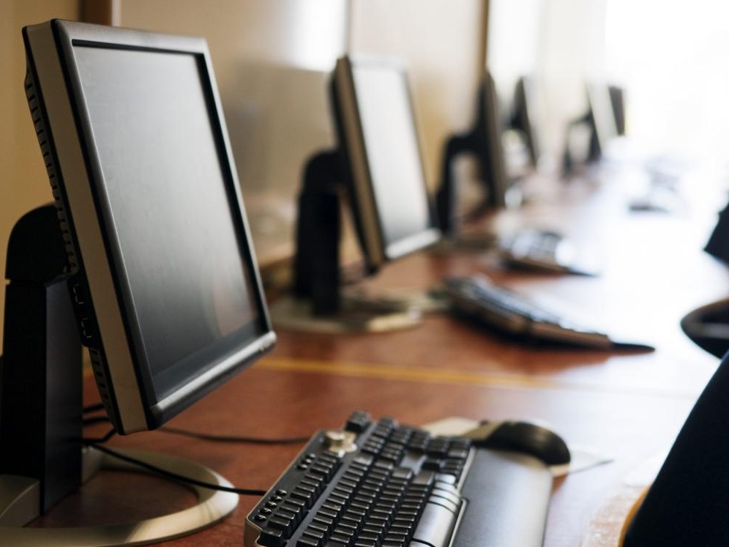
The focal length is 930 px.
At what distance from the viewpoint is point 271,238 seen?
1976 mm

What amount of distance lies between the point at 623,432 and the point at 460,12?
2896mm

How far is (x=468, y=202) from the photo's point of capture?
12.8ft

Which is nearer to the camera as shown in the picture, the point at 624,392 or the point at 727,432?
the point at 727,432

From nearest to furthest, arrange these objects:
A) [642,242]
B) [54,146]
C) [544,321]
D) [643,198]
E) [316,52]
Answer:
[54,146]
[544,321]
[316,52]
[642,242]
[643,198]

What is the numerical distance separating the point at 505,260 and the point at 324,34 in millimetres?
733

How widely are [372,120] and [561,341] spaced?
0.53 metres

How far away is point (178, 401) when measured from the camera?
33.5 inches

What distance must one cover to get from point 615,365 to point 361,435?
69 centimetres

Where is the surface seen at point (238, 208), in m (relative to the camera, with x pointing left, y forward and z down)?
(0.15, 1.10, -0.08)

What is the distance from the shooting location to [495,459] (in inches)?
42.4

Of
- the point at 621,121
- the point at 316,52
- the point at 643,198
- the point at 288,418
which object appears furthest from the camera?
the point at 621,121

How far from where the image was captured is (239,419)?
121cm

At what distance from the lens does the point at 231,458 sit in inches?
42.3

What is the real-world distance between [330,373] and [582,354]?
0.48m

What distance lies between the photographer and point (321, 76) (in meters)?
2.22

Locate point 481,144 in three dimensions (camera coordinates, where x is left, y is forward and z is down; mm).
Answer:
(-319, 2527, -352)

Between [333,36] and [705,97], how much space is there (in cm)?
664

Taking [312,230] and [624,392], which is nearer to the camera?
[624,392]

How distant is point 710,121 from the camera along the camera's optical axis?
26.7 ft

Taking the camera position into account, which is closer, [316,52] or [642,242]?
[316,52]

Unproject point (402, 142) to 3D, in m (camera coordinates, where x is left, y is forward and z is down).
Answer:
(-0.08, 1.91, -0.27)

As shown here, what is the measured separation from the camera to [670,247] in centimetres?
287
